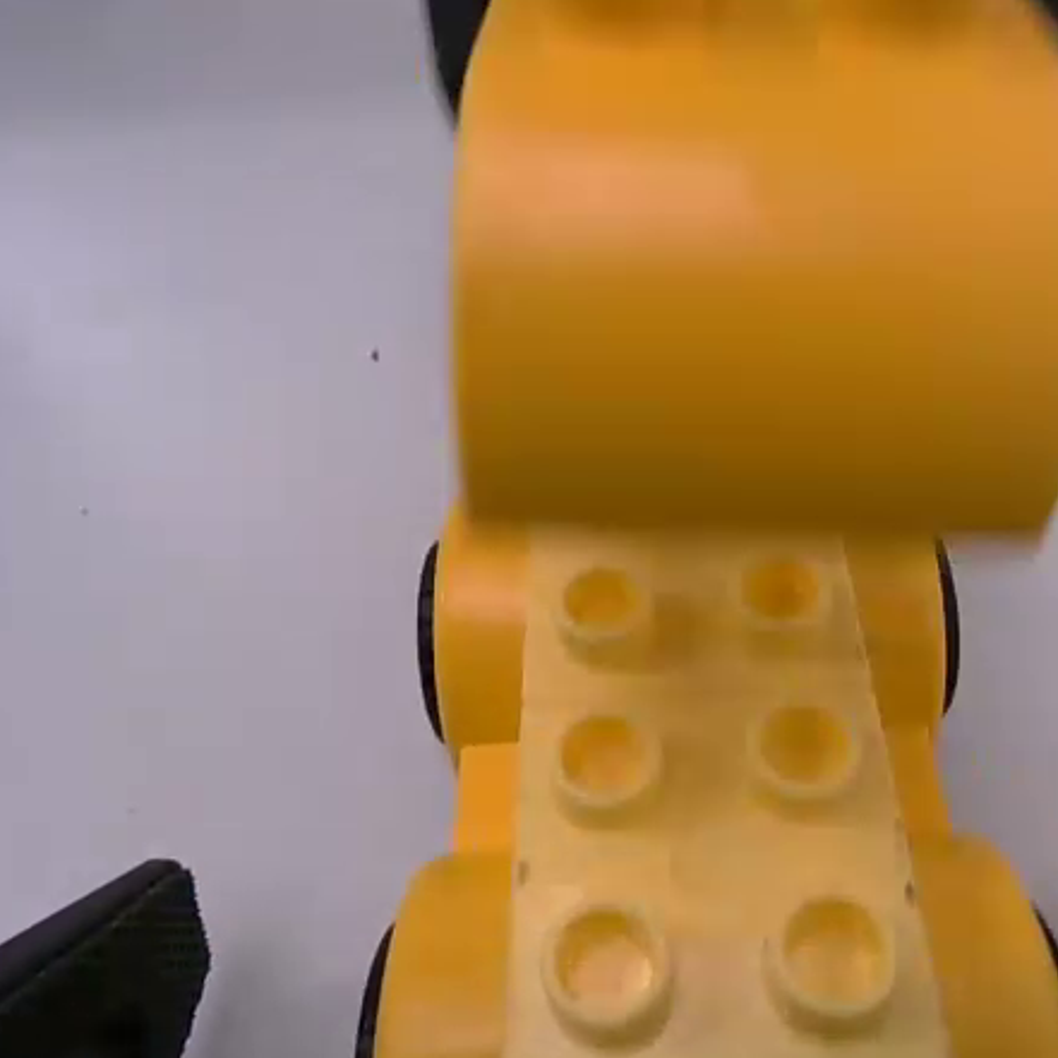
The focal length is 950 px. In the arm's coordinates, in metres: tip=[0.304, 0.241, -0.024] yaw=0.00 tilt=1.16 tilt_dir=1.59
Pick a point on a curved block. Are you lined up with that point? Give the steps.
Curved block: pixel (771, 315)
Where the gripper would land if lowered vertically: (636, 910)
Error right in the image ≈ 0.009 m
Error up in the image ≈ 0.005 m
Image right, in the arm's axes = (cos(yaw), sin(yaw)) = (cos(0.00), sin(0.00)) = (1.000, 0.000)
Image up, in the arm's axes = (-sin(yaw), cos(yaw)) = (0.000, 1.000)
Move = error right * image right + error up * image up = 0.009 * (1.000, 0.000) + 0.005 * (0.000, 1.000) = (0.009, 0.005) m
Goal = tip + move = (0.304, 0.241) + (0.009, 0.005) = (0.313, 0.246) m
Distance to move = sqrt(0.009^2 + 0.005^2) = 0.010 m
Lined up (within 0.02 m)? 0.010 < 0.02, so yes
